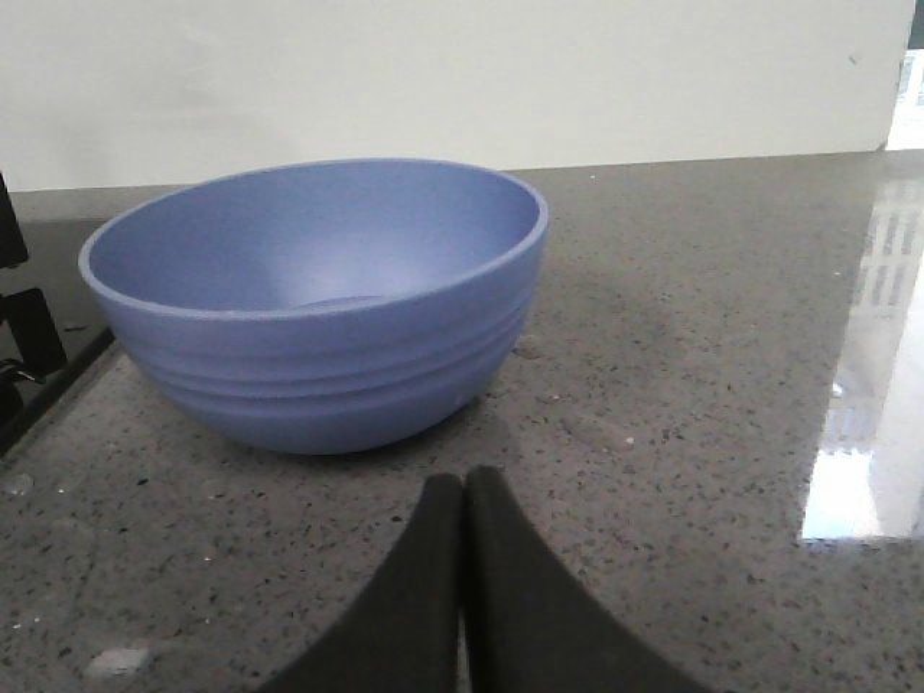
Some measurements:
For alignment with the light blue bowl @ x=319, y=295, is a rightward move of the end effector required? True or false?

false

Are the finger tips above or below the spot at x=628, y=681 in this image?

above

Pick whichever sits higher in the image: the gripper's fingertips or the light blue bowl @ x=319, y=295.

the light blue bowl @ x=319, y=295

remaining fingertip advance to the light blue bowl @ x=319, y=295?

around 200 millimetres

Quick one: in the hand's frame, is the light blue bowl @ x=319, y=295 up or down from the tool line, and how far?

23 millimetres down

